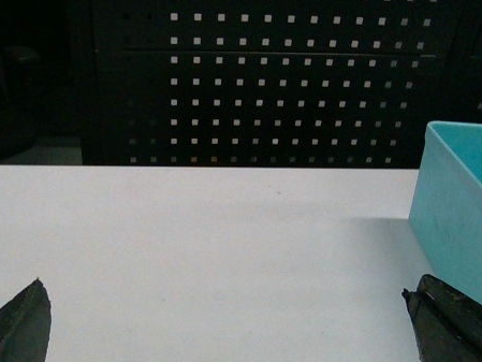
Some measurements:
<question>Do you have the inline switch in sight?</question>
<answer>No</answer>
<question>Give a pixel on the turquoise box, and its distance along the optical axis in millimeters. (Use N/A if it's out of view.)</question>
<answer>x=475, y=212, 318 millimeters</answer>
